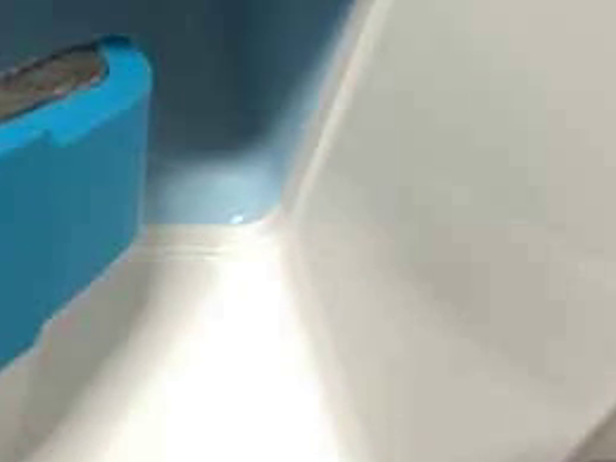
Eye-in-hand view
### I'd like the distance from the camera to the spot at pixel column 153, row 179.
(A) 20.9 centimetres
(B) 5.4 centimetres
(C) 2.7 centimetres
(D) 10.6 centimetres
(A) 20.9 centimetres

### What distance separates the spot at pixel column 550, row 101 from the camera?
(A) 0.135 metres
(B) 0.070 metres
(A) 0.135 metres

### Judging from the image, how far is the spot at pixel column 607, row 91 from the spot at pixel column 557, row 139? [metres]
0.010 metres

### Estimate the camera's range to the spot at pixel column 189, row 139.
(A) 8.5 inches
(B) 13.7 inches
(A) 8.5 inches

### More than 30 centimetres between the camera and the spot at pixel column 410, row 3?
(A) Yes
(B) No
(B) No

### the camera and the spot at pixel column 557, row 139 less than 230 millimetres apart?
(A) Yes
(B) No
(A) Yes

